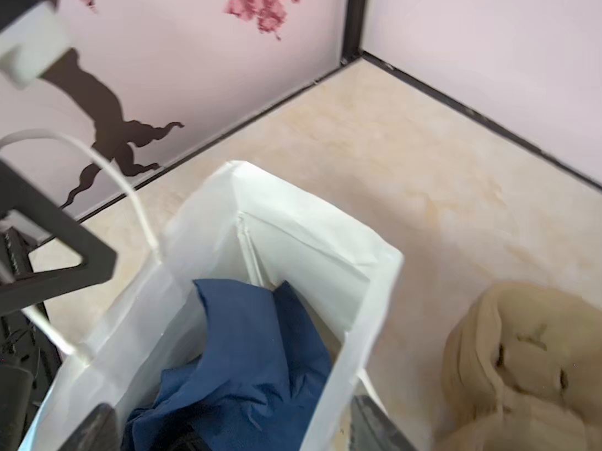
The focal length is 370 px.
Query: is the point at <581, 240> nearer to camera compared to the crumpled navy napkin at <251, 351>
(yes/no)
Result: no
